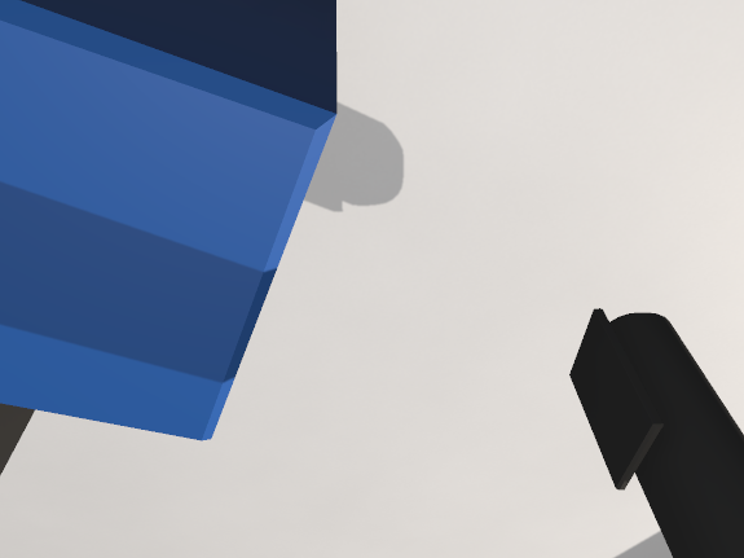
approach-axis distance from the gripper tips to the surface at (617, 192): 26 mm.
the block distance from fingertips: 59 mm.
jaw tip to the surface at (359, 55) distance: 53 mm.
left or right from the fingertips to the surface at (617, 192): Right.
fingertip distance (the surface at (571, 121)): 65 mm.
